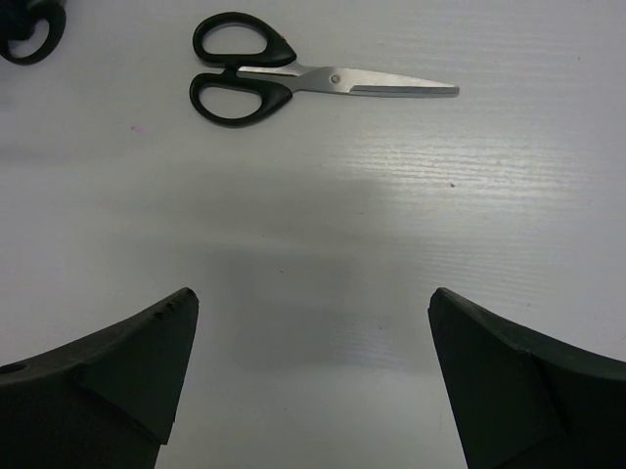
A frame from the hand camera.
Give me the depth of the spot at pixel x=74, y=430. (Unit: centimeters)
7.3 cm
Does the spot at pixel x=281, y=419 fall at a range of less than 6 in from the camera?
No
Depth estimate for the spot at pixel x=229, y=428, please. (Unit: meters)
0.261 m
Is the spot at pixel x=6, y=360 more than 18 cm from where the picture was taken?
Yes
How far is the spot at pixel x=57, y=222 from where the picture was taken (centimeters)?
25.8 cm
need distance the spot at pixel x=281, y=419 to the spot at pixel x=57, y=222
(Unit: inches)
7.9 in
